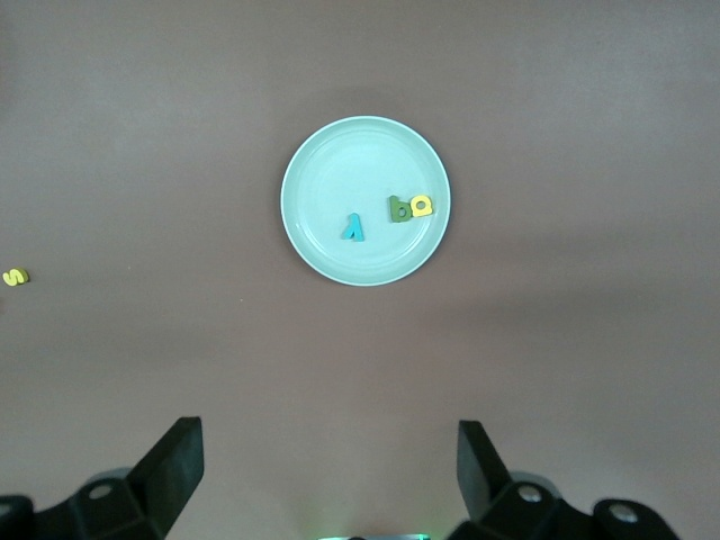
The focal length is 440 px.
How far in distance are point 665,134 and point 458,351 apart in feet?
1.188

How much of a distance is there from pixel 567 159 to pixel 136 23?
52.0 centimetres

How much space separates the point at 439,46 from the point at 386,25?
0.064 m

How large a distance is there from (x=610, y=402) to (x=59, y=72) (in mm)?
811

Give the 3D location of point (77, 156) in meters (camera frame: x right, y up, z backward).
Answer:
(-0.344, 0.138, -0.519)

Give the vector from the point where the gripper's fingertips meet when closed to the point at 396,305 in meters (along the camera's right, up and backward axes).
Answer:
(0.054, 0.016, -0.401)

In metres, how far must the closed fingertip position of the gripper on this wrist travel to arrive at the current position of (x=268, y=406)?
0.473

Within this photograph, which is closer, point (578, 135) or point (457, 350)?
point (578, 135)

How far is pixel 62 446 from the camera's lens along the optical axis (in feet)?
2.034

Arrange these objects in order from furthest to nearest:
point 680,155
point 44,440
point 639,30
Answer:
point 44,440
point 680,155
point 639,30

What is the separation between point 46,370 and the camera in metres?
0.590

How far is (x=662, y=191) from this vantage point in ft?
1.733

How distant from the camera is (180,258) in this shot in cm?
55.0

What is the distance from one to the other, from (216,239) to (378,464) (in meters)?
0.388

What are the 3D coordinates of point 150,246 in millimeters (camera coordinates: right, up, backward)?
(-268, 31, -546)

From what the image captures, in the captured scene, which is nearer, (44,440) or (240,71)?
(240,71)

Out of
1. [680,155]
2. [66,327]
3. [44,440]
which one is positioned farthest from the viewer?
[44,440]

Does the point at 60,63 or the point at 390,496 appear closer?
the point at 60,63

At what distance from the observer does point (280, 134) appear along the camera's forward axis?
51.2 centimetres

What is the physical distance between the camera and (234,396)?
60.0cm

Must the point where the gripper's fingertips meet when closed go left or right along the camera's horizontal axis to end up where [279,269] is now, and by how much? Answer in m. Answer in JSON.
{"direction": "left", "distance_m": 0.095}

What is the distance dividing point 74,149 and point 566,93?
58.4cm

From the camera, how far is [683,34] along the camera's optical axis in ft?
1.591

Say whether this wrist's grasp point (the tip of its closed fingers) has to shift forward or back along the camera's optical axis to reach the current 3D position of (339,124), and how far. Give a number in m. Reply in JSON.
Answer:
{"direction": "forward", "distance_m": 0.320}

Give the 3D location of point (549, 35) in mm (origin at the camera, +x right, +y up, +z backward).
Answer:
(210, 266, -485)

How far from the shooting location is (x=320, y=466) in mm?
628

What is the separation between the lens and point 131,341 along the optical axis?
579 mm
